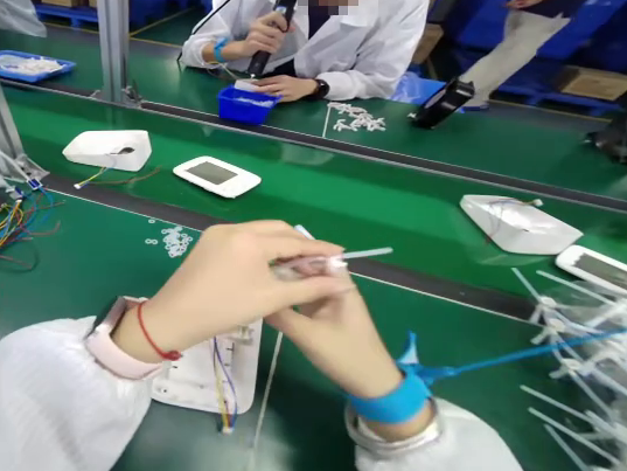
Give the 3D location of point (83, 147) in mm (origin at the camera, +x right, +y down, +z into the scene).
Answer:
(-362, -183, 492)

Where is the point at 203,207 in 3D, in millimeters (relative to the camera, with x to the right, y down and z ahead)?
(-163, -53, 534)

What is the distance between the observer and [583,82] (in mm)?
4591

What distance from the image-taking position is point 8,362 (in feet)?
0.582

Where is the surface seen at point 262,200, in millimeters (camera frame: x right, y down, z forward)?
(-79, -71, 578)

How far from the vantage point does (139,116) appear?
72.9 centimetres

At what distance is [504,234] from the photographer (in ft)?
2.130

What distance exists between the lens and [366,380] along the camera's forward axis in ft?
0.899

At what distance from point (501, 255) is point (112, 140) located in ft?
2.126

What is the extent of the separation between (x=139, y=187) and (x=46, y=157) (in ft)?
0.644

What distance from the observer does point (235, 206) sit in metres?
0.554

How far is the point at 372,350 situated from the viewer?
0.280 metres

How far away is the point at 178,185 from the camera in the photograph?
1.755ft

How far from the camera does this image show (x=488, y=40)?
4.747m
